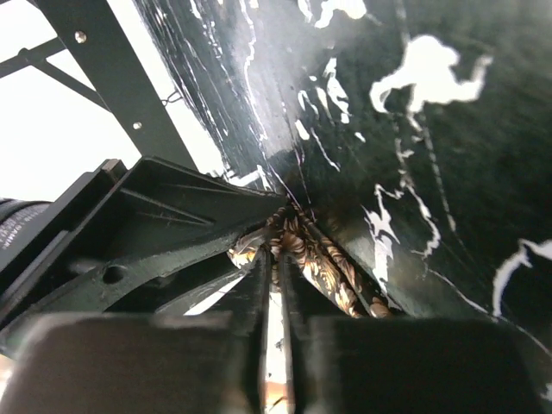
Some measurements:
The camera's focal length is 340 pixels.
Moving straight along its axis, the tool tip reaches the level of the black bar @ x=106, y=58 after 9.0 inches.
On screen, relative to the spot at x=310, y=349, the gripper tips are higher.
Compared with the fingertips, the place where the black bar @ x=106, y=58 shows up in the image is higher.
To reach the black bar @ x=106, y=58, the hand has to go left.
